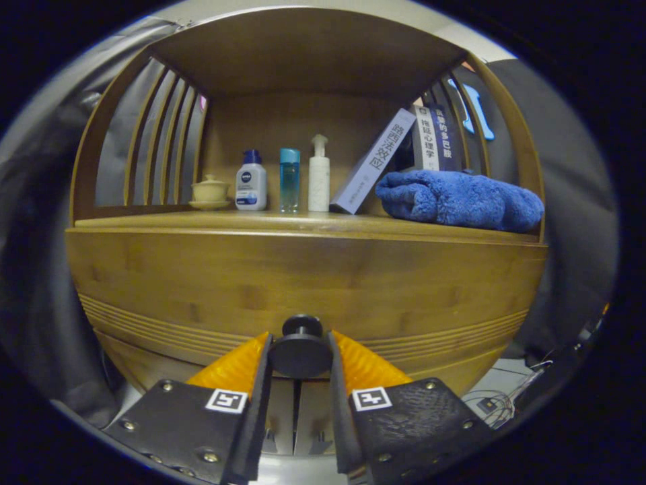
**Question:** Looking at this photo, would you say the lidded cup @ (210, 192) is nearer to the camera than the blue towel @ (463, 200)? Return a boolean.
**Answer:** false

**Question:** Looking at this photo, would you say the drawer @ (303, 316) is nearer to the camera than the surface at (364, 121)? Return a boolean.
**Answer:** true

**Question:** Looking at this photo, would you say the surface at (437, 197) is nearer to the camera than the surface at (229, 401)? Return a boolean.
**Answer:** false

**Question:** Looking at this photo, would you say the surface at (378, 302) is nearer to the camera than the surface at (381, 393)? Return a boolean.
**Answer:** false

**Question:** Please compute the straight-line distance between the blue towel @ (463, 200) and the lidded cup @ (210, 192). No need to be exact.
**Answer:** 41 cm

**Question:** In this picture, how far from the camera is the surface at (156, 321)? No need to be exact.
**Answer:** 15 cm

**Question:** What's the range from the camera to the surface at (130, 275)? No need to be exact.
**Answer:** 14 cm

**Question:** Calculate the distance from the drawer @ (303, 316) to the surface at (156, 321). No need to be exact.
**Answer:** 14 cm

